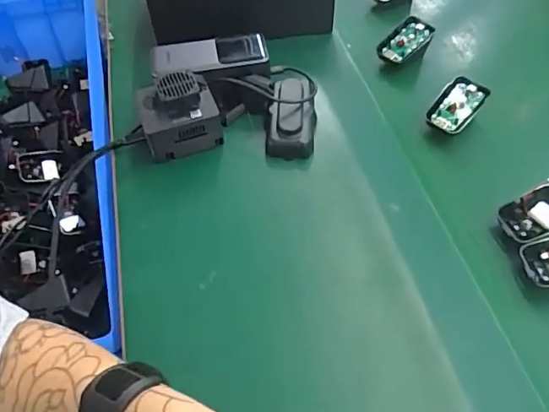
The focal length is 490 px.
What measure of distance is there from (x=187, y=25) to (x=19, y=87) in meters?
0.336

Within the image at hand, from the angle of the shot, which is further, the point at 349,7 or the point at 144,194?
the point at 349,7

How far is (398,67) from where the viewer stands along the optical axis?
0.610m

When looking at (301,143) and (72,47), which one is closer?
(301,143)

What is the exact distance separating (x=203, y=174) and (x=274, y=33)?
0.242 metres

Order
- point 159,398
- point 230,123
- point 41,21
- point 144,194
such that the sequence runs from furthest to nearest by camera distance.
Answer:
point 41,21 → point 230,123 → point 144,194 → point 159,398

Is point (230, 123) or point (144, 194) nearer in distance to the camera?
point (144, 194)

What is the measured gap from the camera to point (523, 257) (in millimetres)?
427

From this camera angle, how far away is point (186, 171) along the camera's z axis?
52.1cm

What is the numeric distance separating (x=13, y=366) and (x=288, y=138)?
0.316 m

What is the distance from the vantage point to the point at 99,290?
0.594 metres

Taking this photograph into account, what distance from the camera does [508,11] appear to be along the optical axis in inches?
45.88

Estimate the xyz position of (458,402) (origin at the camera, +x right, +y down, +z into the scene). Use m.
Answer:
(0.136, 0.145, 0.364)

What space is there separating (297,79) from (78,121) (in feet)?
1.161

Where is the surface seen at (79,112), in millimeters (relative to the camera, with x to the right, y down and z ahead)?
(-291, -139, 737)

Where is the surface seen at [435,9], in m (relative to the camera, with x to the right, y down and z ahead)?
(0.401, -0.489, 1.228)

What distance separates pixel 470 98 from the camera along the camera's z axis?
0.537 metres

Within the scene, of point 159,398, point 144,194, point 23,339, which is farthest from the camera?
point 144,194

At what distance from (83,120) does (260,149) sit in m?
0.341

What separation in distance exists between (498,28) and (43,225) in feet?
3.604

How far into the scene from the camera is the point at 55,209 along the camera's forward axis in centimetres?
62.9

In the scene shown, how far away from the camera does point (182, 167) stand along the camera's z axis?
0.523m

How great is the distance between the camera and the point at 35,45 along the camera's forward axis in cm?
84.3
